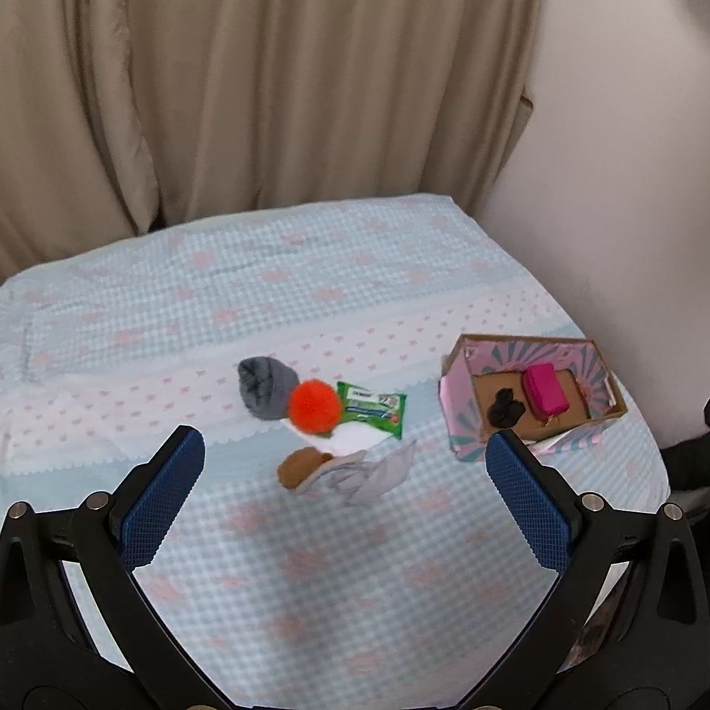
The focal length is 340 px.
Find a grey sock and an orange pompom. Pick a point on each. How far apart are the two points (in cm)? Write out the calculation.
Grey sock: pixel (268, 383), depth ≈ 47.4 cm
Orange pompom: pixel (314, 405), depth ≈ 46.0 cm
Difference in the image plane ≈ 7.3 cm
Depth difference = 47.4 - 46.0 = 1.4 cm
Total distance = sqrt(difference in the image plane^2 + depth difference^2) = sqrt(7.3^2 + 1.4^2) = 7.4 cm
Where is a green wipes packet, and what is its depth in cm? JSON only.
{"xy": [378, 410], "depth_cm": 52.5}
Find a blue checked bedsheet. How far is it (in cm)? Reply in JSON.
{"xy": [435, 592], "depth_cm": 34.9}
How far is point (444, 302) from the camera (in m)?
0.715
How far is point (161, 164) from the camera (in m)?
0.666
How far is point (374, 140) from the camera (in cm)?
78.9
